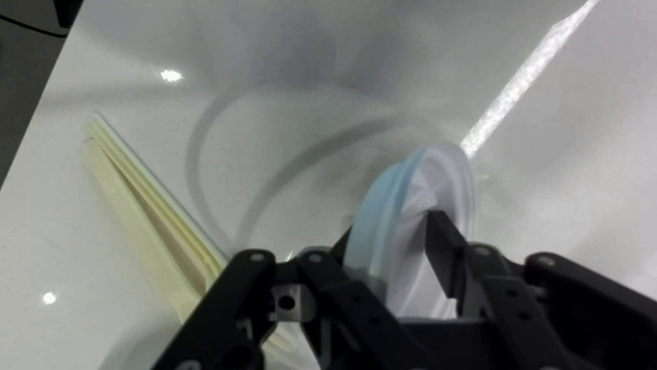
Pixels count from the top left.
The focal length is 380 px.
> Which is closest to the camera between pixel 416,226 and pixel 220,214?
pixel 416,226
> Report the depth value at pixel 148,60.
0.173m
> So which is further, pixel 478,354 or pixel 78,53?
pixel 78,53
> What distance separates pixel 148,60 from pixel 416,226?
0.142m
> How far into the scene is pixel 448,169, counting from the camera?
0.164m
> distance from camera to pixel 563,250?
0.176m
